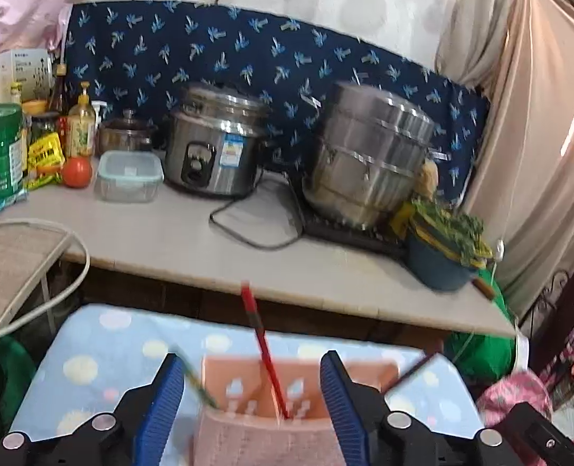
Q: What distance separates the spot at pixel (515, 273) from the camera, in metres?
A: Roughly 1.134 metres
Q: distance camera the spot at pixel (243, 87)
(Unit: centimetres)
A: Roughly 91.5 centimetres
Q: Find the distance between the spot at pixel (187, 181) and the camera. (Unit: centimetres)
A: Roughly 72.7 centimetres
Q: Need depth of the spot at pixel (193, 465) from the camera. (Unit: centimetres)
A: Roughly 24.8 centimetres
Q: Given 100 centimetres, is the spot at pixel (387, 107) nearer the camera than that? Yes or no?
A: Yes
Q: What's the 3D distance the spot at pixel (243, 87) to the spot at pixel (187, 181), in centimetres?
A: Roughly 39.0 centimetres
